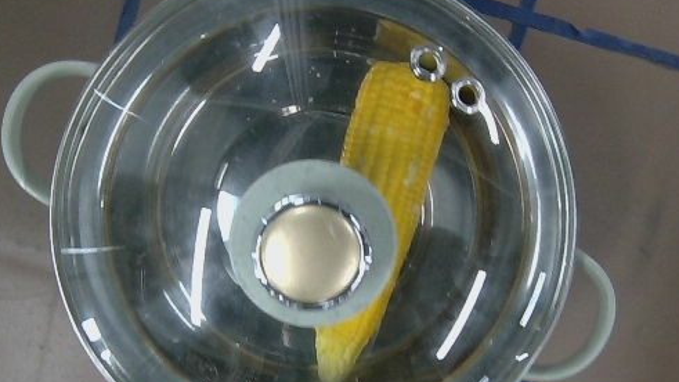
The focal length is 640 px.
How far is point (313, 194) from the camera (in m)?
0.242
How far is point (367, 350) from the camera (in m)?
0.381
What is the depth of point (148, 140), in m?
0.319
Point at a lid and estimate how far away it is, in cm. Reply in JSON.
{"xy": [150, 197], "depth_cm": 33.8}
